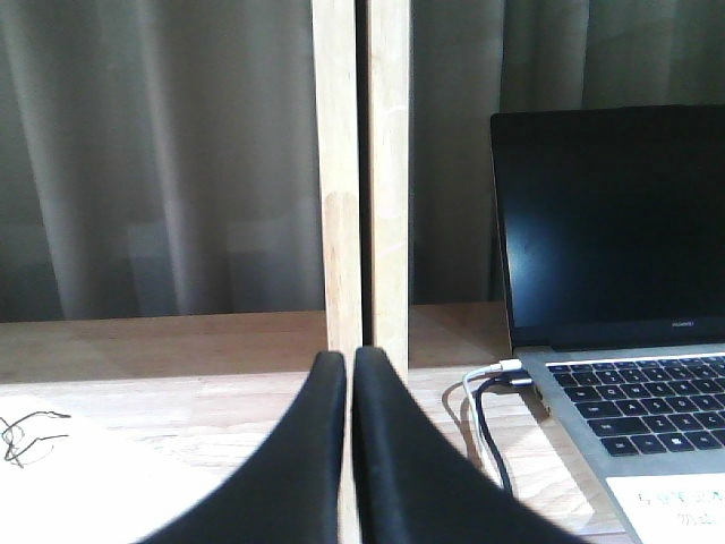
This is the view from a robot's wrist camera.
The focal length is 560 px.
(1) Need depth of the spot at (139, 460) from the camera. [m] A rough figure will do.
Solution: 0.39 metres from the camera.
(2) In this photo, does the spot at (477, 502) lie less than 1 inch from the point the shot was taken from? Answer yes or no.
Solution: no
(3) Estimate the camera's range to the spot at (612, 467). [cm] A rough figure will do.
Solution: I'd estimate 34 centimetres.
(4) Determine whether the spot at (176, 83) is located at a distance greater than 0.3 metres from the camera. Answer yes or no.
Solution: yes
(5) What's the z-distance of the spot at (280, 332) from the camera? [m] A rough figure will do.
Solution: That's 0.57 metres.
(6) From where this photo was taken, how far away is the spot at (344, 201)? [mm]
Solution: Close to 264 millimetres.
